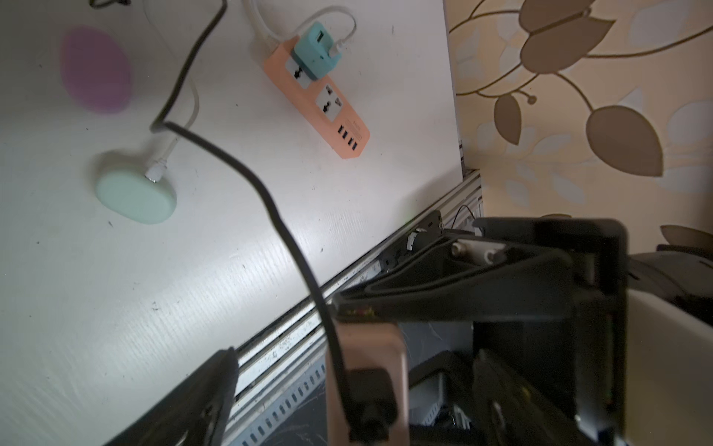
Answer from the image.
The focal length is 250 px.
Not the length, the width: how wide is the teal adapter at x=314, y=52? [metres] 0.049
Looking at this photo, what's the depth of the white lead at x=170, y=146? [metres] 0.252
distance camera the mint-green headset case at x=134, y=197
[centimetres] 22.0
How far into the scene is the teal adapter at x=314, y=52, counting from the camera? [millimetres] 267
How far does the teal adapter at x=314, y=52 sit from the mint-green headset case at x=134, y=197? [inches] 8.6
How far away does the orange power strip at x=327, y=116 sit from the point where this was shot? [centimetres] 33.0
